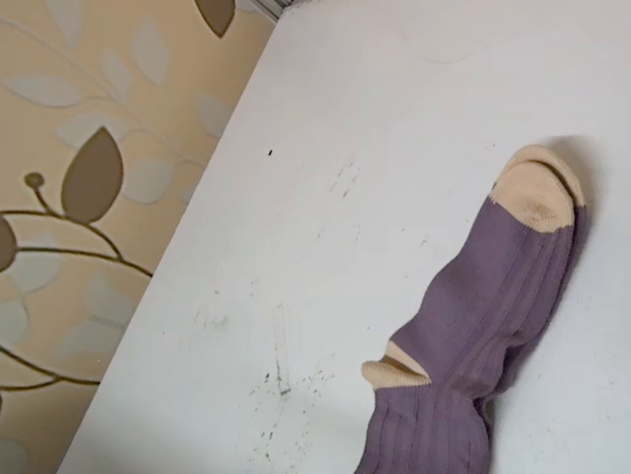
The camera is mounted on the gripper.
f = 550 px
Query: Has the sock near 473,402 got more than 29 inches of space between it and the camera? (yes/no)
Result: No.
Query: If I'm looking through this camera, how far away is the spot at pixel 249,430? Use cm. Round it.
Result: Approximately 49 centimeters.
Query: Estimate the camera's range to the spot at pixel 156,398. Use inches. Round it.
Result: Approximately 25 inches.
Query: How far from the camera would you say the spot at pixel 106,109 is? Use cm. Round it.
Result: Approximately 81 centimeters.
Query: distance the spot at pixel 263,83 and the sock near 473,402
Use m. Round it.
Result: Approximately 0.56 meters.
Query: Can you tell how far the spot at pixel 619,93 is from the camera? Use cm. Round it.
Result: Approximately 32 centimeters.
